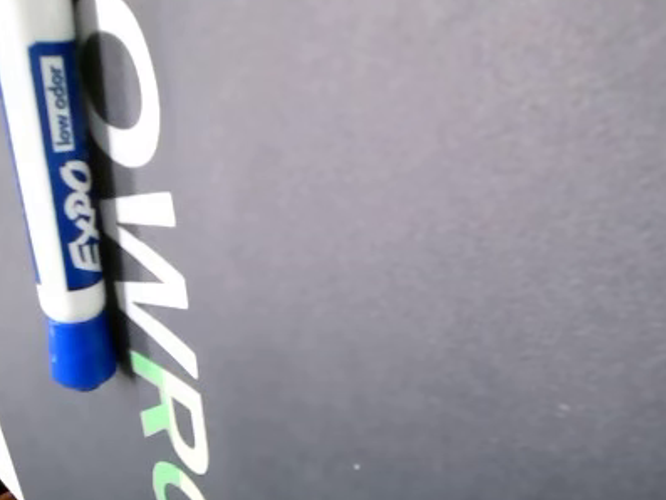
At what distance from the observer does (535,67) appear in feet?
0.24

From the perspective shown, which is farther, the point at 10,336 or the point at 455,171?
the point at 10,336

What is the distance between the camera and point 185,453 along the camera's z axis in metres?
0.18

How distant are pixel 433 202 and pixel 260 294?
0.05m

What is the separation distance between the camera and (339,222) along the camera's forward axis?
103 mm

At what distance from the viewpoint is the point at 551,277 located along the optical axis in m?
0.08

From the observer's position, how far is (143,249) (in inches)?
6.14

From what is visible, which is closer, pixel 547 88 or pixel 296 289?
pixel 547 88

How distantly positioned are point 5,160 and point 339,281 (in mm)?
152

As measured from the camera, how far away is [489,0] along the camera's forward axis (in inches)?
2.94

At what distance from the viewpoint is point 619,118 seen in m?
0.07

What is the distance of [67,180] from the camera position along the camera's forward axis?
0.501ft

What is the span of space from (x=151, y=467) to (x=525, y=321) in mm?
160

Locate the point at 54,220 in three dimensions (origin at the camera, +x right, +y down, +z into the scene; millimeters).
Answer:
(-70, -7, 154)

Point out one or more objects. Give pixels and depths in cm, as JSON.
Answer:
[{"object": "marker", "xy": [52, 171], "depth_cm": 14.9}]

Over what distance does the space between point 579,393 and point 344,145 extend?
53 millimetres

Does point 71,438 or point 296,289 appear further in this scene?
point 71,438

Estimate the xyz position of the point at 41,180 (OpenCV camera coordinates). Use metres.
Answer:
(-0.071, -0.017, 0.150)
